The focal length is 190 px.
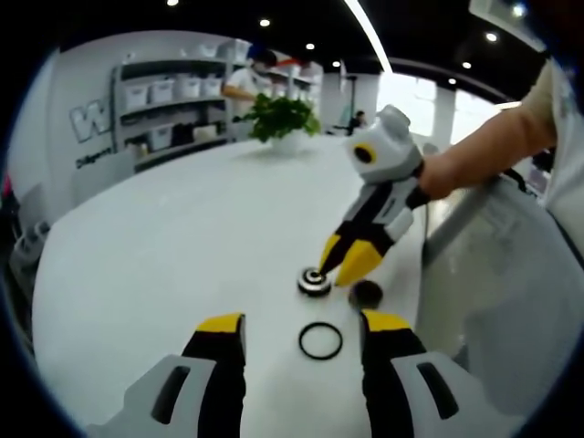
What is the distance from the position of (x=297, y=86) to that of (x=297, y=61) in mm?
589

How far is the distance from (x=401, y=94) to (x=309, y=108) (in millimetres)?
4862

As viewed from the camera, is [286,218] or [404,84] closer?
[286,218]

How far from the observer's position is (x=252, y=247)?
302 mm

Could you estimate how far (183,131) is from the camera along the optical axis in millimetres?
1796

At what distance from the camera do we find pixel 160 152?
1549 mm

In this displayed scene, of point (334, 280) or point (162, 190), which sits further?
point (162, 190)

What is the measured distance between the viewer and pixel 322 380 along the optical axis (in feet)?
0.449

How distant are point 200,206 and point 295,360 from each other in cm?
39.3

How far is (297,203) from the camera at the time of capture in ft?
1.450

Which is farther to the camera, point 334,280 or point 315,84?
point 315,84

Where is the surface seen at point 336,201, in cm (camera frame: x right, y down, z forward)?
(9.0, -5.5, 45.9)

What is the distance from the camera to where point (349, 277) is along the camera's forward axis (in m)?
0.170

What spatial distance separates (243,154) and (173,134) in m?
1.591

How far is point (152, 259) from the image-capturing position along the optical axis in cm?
25.7

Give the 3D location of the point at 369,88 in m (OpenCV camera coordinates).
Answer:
(1.883, -3.658, 4.030)

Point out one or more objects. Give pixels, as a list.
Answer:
- ring (319, 340)

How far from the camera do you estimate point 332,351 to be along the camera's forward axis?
0.164m
